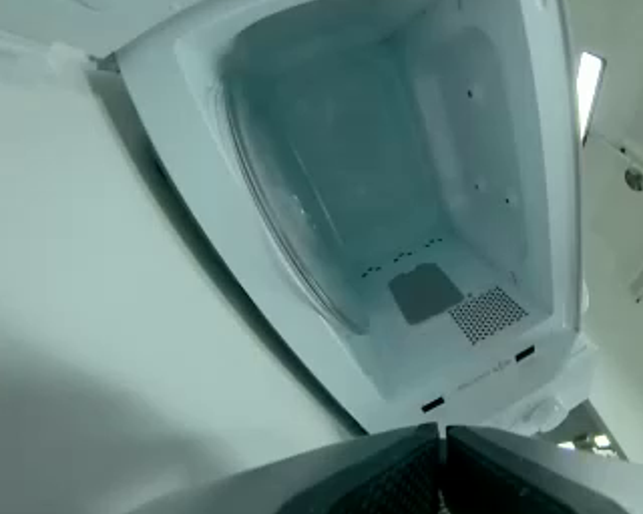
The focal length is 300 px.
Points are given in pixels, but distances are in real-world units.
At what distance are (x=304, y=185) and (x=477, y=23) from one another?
0.911ft

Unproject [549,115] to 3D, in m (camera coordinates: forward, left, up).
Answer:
(0.139, -0.130, 0.092)

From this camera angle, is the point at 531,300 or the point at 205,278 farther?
the point at 531,300

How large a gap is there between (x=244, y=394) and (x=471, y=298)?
23.6cm

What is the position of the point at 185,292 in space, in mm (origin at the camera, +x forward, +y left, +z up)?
(162, 70, -17)

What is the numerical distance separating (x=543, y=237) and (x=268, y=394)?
0.734ft

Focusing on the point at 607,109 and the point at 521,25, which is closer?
the point at 521,25

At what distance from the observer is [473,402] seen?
0.237 metres

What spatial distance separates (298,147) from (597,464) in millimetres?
404

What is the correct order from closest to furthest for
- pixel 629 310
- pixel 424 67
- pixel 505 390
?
pixel 505 390, pixel 424 67, pixel 629 310

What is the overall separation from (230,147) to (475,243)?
12.18 inches

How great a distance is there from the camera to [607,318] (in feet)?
7.058

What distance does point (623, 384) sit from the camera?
5.986 feet

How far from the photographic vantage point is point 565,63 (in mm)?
123

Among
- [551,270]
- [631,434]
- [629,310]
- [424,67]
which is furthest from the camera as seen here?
[629,310]

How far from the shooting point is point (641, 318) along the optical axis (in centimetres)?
194.8

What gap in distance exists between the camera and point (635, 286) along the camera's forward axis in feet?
6.611

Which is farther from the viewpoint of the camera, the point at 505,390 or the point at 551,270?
the point at 505,390

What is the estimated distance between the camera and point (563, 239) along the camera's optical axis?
0.577ft

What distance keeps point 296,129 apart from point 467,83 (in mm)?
211

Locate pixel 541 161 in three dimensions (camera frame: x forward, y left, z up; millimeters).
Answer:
(155, -136, 66)

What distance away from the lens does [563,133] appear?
5.60 inches

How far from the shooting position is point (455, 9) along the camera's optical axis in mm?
177
